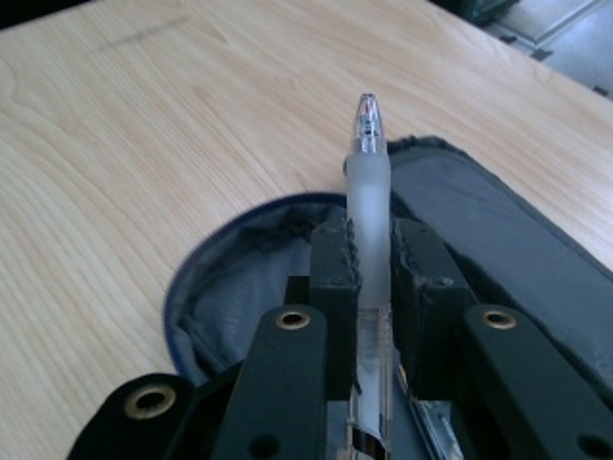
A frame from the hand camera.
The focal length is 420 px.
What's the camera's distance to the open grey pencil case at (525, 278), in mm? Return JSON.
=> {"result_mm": 181}
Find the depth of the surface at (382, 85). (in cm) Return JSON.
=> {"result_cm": 32.5}
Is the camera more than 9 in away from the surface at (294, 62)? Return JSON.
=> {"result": true}
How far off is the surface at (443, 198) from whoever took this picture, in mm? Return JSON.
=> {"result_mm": 217}
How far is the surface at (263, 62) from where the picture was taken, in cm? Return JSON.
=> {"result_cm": 34.1}
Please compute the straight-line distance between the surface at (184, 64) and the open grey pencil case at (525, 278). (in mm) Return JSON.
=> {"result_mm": 295}
